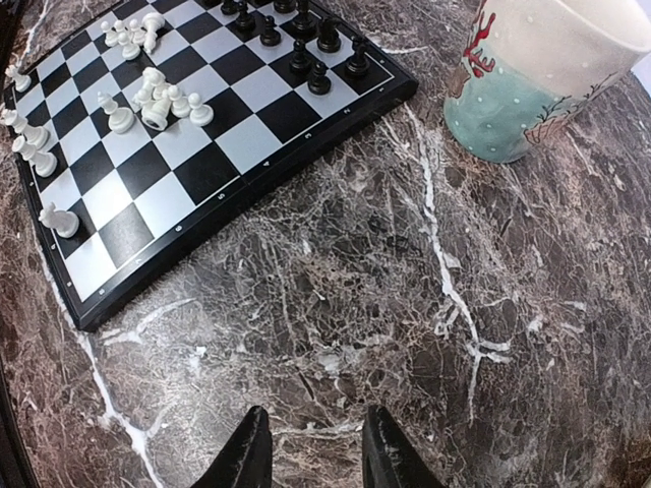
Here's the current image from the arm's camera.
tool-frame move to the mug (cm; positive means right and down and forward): [10.3, -11.2, 8.6]
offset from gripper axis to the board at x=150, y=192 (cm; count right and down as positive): [-10.5, -3.0]
